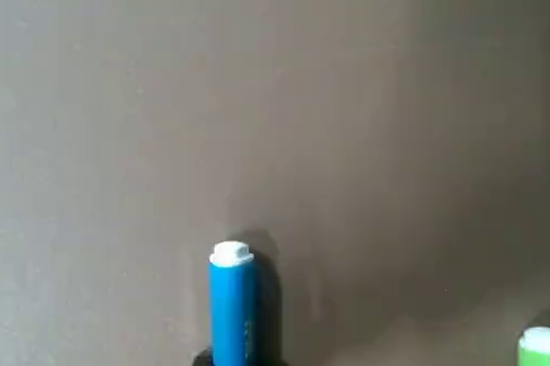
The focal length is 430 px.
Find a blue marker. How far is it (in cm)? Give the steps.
Pixel: (232, 273)
Edge pixels: (214, 365), (252, 365)
Size in the image = 252 - 214 = 38 px
True size ~ 1.2 cm
Distance from the camera = focal length * true size / size in the image = 430 * 1.2 / 38 = 13.6 cm
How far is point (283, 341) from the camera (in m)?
0.155
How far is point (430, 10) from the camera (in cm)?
14.2
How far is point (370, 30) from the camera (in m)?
0.142
